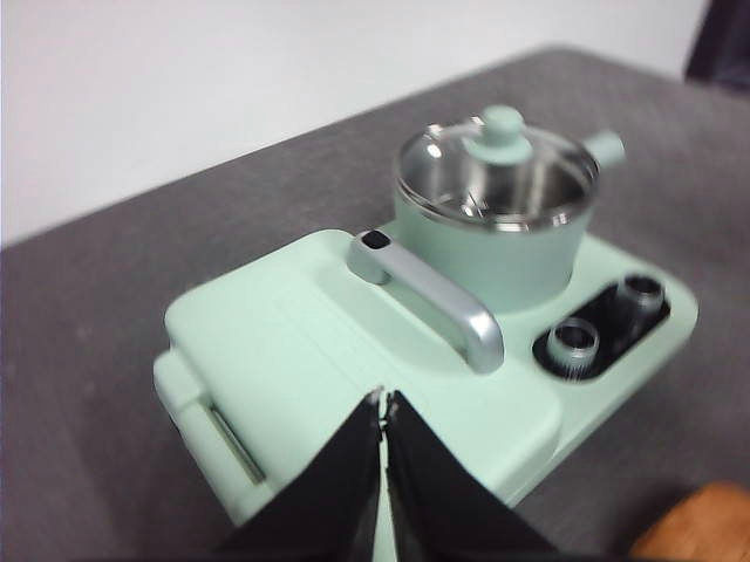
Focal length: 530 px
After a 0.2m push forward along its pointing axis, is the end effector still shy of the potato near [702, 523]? no
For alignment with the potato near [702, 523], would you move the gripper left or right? right
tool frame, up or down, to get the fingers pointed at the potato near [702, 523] down
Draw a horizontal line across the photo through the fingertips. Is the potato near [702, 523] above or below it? below
